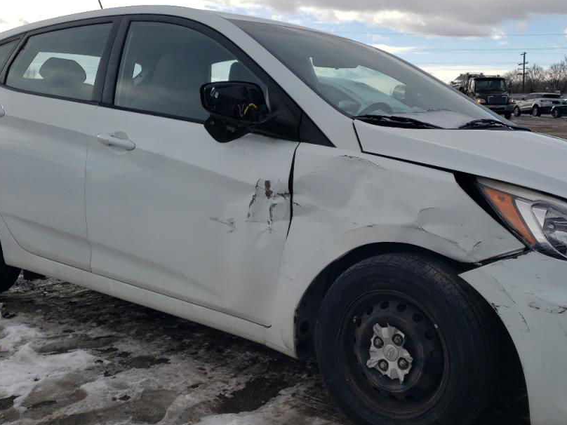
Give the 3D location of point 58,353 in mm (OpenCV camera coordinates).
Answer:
(-1050, 664, 3483)

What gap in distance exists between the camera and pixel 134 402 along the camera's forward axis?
2944mm

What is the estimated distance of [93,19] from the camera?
3.83 m

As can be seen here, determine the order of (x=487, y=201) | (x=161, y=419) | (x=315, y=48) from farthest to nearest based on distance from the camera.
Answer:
(x=315, y=48) > (x=161, y=419) > (x=487, y=201)

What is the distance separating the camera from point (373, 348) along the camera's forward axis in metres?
2.53

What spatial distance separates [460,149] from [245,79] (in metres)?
1.00

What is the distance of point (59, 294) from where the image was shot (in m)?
4.55

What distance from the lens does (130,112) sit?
11.1ft

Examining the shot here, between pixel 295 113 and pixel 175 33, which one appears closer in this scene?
pixel 295 113

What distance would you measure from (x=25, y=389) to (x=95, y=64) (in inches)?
62.3

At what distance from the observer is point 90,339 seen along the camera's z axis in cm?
368

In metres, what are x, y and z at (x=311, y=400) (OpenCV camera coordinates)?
(0.12, 0.77, 2.96)

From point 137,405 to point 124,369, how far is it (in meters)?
0.40

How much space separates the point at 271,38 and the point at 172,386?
61.1 inches

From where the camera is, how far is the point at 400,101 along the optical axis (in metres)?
3.20

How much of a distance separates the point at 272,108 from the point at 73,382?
1435 millimetres

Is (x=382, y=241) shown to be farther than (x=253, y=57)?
No

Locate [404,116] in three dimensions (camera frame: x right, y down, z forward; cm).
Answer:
(49, -39, 295)

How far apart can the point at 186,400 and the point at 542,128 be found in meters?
26.5

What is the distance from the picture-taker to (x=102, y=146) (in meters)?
3.42

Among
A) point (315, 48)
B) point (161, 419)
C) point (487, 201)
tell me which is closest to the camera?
point (487, 201)

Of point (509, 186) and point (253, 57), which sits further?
point (253, 57)

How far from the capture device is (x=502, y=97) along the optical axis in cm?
3316
